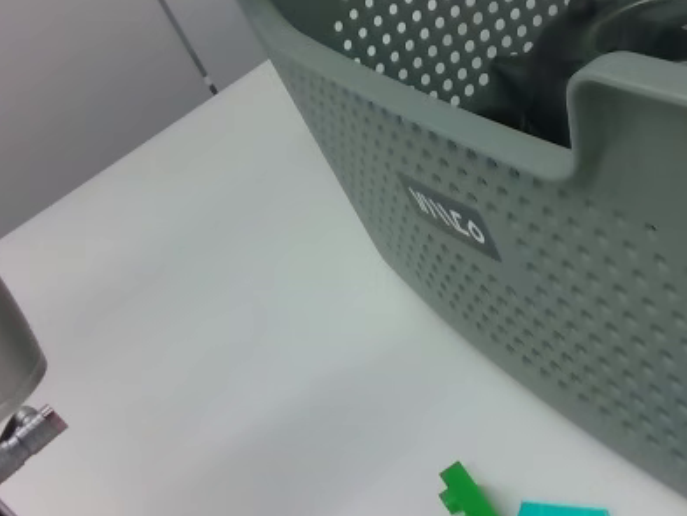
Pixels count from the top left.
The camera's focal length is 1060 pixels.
Taking depth into account, the spot at <504, 352> and the spot at <298, 139> are 11.7 in apart.
From the camera's viewpoint, the farther of the spot at <298, 139> and the spot at <506, 343> is the spot at <298, 139>.
Measured from the camera, the spot at <513, 299> is 14.2 in away.
The spot at <504, 352> lies at roughly 16.0 in from the camera.
The straight-line distance between the spot at <464, 126> and the spot at <541, 196> is 1.1 in.
The Euclidean distance from the spot at <506, 343> to the spot at <516, 228> measures 3.5 in.
